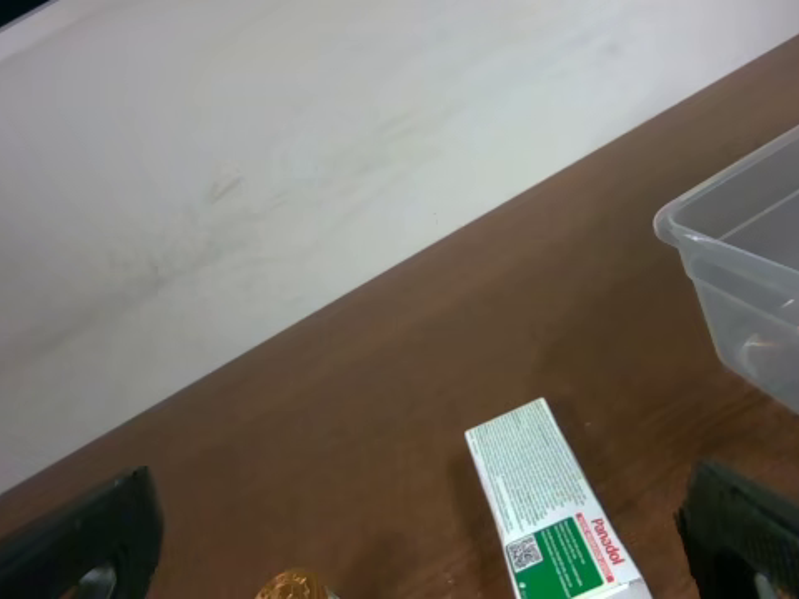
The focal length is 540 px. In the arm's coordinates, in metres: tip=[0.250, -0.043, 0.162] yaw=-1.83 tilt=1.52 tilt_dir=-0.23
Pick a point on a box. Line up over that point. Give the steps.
Box: pixel (566, 554)
Spot straight below the gripper: below the image
Error right in the image ≈ -0.002 m
Error up in the image ≈ 0.081 m
Image right, in the arm's axes = (cos(yaw), sin(yaw)) = (cos(-1.83), sin(-1.83)) = (-0.256, -0.967)
Image up, in the arm's axes = (-sin(yaw), cos(yaw)) = (0.967, -0.256)
Move = error right × image right + error up × image up = -0.002 × (-0.256, -0.967) + 0.081 × (0.967, -0.256) = (0.079, -0.019) m
Goal = tip + move = (0.250, -0.043) + (0.079, -0.019) = (0.329, -0.062) m
Length of the move = √(0.079² + (-0.019)²) = 0.081 m
Lined up before the move (within 0.02 m)? 0.081 ≥ 0.02, so no
